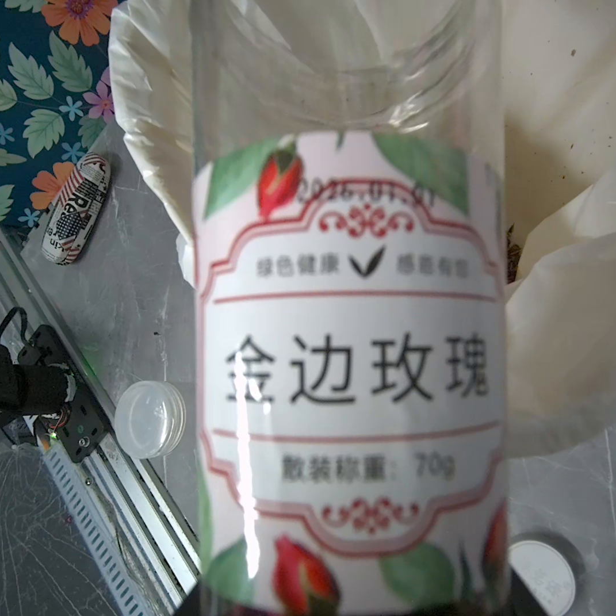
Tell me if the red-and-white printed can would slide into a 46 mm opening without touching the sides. no
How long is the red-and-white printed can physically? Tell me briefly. 163 mm end to end.
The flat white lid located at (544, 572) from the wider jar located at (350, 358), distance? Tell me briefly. It's about 398 mm.
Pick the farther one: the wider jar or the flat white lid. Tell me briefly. The flat white lid is farther.
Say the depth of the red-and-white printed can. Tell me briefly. It's roughly 562 mm from the lens.
